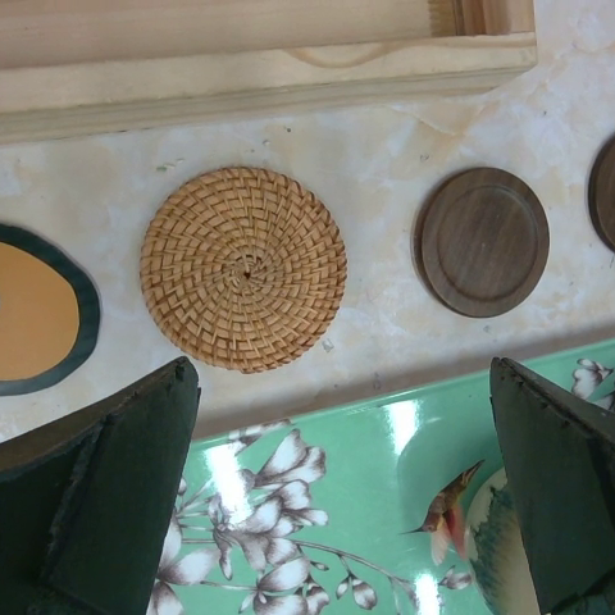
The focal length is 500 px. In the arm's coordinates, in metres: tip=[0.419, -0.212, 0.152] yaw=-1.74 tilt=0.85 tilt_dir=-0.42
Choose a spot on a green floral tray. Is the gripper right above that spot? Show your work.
Green floral tray: pixel (360, 461)
Where the gripper would land: (283, 332)
Error right in the image ≈ 0.046 m
Error up in the image ≈ -0.079 m
Image right, in the arm's axes = (cos(yaw), sin(yaw)) = (cos(-1.74), sin(-1.74)) = (-0.168, -0.986)
Image up, in the arm's axes = (-sin(yaw), cos(yaw)) = (0.986, -0.168)
Move = error right × image right + error up × image up = 0.046 × (-0.168, -0.986) + (-0.079) × (0.986, -0.168) = (-0.086, -0.032) m
Target = tip + move = (0.419, -0.212) + (-0.086, -0.032) = (0.333, -0.244) m
Distance to move = √((-0.086)² + (-0.032)²) = 0.092 m
Lined up (within 0.02 m)? 0.092 ≥ 0.02, so no
